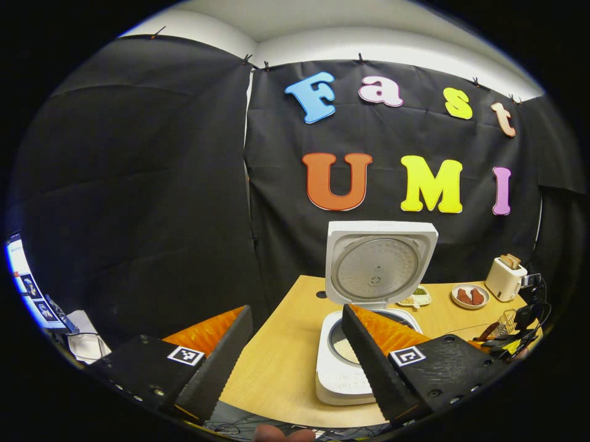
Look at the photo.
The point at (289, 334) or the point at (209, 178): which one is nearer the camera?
The point at (289, 334) is the nearer one.
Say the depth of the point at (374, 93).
Depth: 0.716 meters.
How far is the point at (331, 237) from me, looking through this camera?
The camera is 0.354 meters from the point at (331, 237).
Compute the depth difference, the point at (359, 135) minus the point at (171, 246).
It's 0.188 meters farther away.
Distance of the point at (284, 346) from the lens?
That's 0.436 meters.
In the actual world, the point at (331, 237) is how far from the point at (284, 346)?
Roughly 0.380 meters in a straight line.
